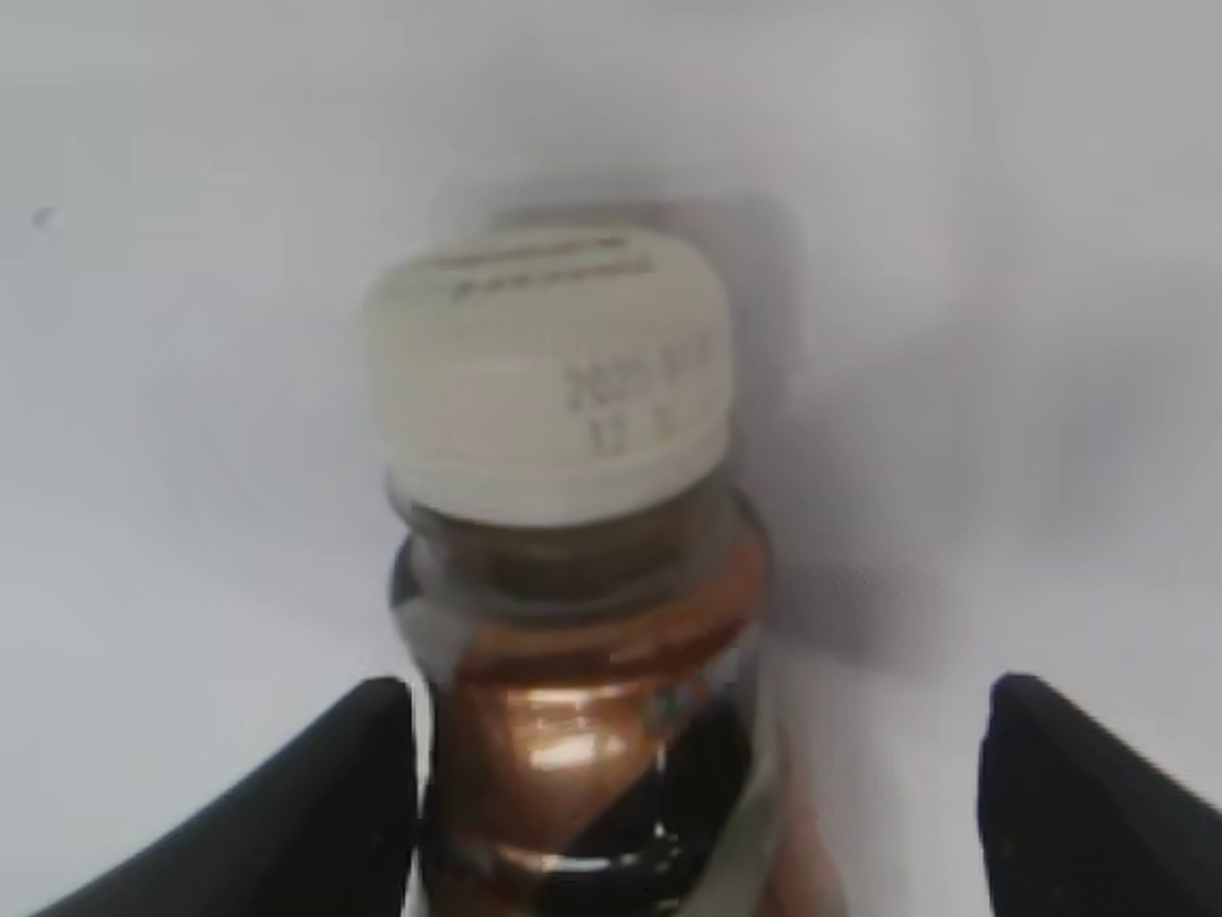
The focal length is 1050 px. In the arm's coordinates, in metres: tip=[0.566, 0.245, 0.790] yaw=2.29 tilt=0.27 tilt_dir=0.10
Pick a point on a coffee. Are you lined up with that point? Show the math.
Coffee: pixel (583, 706)
Where the gripper would land: (700, 755)
Gap right in the image ≈ -0.009 m
Gap up in the image ≈ 0.021 m
Image right, in the arm's axes = (cos(yaw), sin(yaw)) = (cos(2.29), sin(2.29)) = (-0.659, 0.752)
Image up, in the arm's axes = (-sin(yaw), cos(yaw)) = (-0.752, -0.659)
Move = gap right × image right + gap up × image up = -0.009 × (-0.659, 0.752) + 0.021 × (-0.752, -0.659) = (-0.010, -0.021) m
New position = tip + move = (0.566, 0.245) + (-0.010, -0.021) = (0.556, 0.224) m
Length of the move = √((-0.010)² + (-0.021)²) = 0.023 m
Lined up (within 0.02 m)? 0.023 ≥ 0.02, so no
